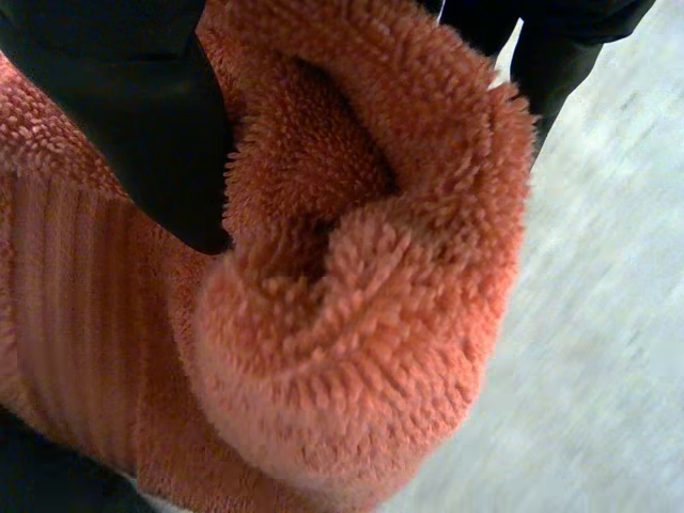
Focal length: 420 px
Prompt: Along the viewing direction, how far away is point (666, 82) in cm? Digits only.
Response: 60.8

Prompt: Point (579, 434) — depth in cm? Digits only.
Response: 53.0

Prompt: Find the depth of point (523, 471). Measure in cm. Digits only.
Response: 51.6

Prompt: Checking: how far is point (646, 340) from point (599, 487) in cm? Digits only.
Response: 20.0

Prompt: Please compute the straight-line distance between point (485, 394) and point (579, 434). Measure in cm. Digits only.
Response: 13.6

